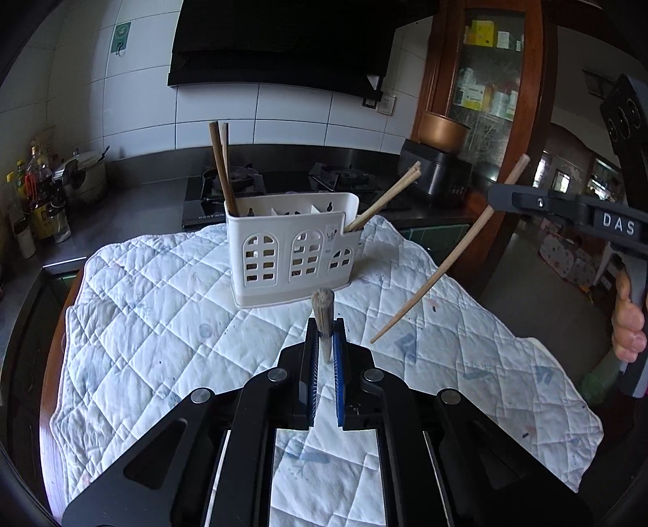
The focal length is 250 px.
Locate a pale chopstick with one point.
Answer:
[451,260]

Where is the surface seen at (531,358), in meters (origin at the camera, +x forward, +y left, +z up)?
(0.297, -0.351, -0.165)

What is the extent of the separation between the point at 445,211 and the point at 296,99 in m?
0.777

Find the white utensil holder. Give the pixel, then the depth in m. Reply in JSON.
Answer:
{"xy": [292, 251], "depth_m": 0.319}

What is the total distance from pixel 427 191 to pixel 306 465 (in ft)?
3.201

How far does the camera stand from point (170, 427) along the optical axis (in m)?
0.049

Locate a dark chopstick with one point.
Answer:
(322, 316)

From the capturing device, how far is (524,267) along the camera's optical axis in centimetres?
226.7

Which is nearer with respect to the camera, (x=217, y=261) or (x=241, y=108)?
(x=217, y=261)

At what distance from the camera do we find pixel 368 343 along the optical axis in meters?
0.325

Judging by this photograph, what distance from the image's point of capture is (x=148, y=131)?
67.8cm

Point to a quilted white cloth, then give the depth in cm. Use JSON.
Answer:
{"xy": [161, 324], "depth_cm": 28.4}

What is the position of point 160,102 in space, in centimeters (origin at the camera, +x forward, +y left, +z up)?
(63.9, 62.6, 60.1)

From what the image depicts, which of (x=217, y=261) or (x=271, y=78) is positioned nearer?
(x=217, y=261)

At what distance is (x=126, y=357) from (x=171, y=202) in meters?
0.564

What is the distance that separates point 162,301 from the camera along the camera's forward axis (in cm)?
31.6

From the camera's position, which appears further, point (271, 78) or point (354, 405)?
point (271, 78)

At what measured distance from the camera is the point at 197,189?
732 mm

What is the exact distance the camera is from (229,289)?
0.366 meters

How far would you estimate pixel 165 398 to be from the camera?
20.4 centimetres

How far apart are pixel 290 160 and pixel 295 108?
0.778 ft
